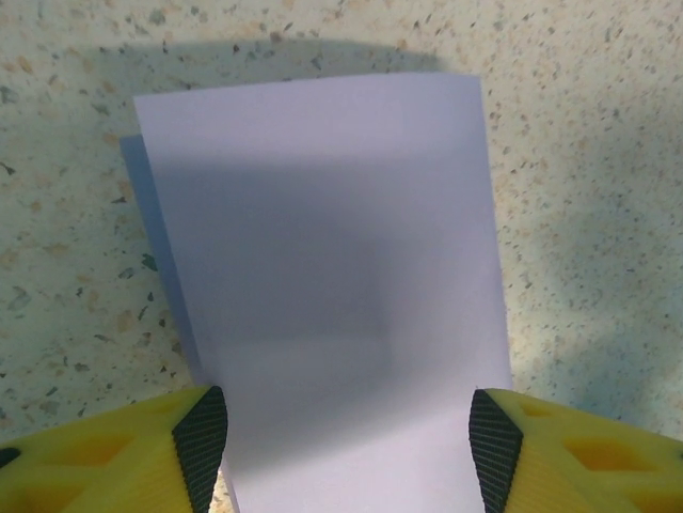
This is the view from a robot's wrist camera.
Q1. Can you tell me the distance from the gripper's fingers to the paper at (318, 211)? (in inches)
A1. 2 inches

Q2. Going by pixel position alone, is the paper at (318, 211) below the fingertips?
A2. no

